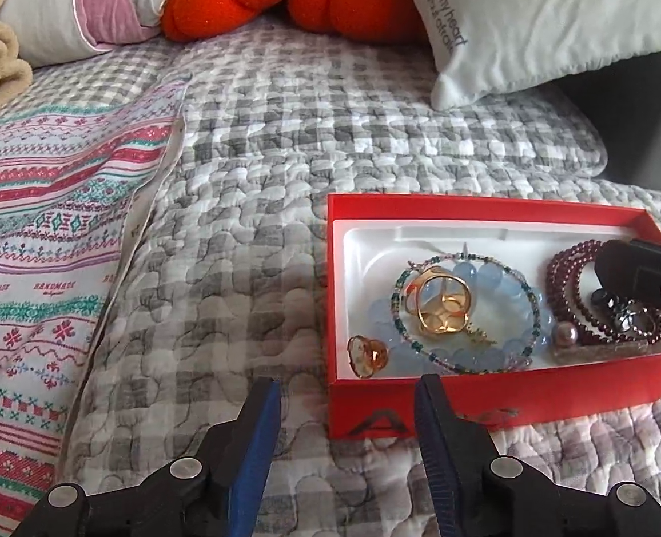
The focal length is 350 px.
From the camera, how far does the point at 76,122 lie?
1.428ft

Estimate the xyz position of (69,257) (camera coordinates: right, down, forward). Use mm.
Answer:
(-211, -9, 294)

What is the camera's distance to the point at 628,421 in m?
0.166

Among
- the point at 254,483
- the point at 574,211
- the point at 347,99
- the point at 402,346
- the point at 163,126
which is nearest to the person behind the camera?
the point at 254,483

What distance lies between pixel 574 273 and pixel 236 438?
172mm

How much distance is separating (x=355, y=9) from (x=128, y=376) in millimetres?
497

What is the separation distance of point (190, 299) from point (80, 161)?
26.6cm

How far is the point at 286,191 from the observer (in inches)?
11.06

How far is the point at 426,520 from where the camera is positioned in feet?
0.477

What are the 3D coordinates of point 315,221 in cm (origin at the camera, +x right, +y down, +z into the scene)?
(-0.9, -2.9, 25.6)

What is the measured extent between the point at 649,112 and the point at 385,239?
1.083 feet

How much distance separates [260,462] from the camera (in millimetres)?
87

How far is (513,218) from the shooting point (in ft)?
0.634

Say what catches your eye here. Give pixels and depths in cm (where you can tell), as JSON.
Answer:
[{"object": "dark red bead bracelet", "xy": [570, 289]}, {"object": "pale blue bead bracelet", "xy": [487, 357]}, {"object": "amber ring", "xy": [369, 355]}, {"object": "pearl", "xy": [566, 333], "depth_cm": 15.3}, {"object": "red box", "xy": [509, 394], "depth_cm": 13.9}]

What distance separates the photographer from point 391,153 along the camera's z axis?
34.0cm

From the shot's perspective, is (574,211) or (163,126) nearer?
(574,211)

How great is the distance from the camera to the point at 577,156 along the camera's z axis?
354mm

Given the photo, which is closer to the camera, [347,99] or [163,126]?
[163,126]
